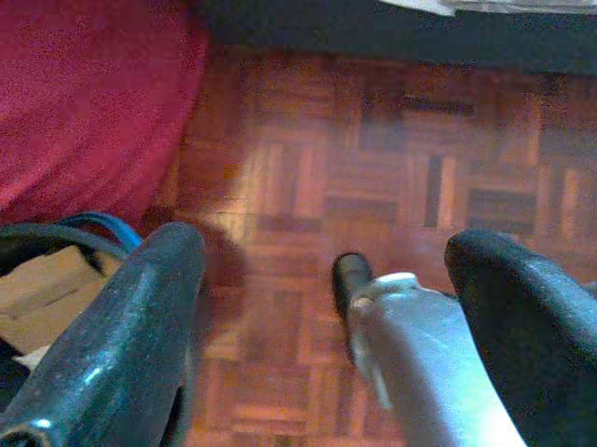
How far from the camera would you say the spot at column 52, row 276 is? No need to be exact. Depth: 18 in.
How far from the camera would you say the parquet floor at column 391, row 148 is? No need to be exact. Depth: 26 in.
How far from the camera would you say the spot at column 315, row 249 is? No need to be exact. Depth: 26 in.
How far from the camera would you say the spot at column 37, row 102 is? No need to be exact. Depth: 14 in.
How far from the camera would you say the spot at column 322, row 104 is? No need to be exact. Depth: 26 in.
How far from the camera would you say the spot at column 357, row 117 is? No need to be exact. Depth: 26 in.
